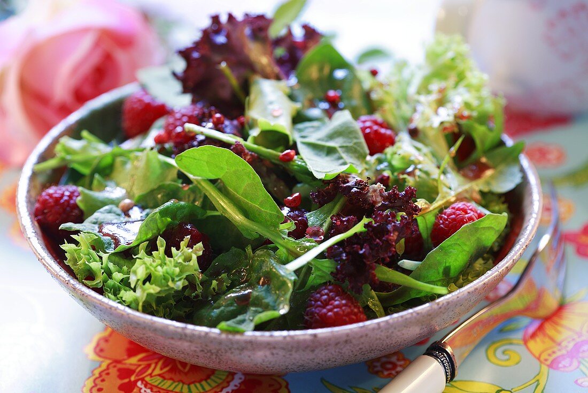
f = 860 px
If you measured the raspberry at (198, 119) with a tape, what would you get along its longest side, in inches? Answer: Around 1.5 in
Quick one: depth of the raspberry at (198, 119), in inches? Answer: Around 15.3 in
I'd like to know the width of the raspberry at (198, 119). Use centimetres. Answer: Around 1.8 cm
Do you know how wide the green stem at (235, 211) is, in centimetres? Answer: Around 0.5 cm
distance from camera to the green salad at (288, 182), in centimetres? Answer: Around 37.3 cm
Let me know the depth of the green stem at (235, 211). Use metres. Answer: Around 0.341 m
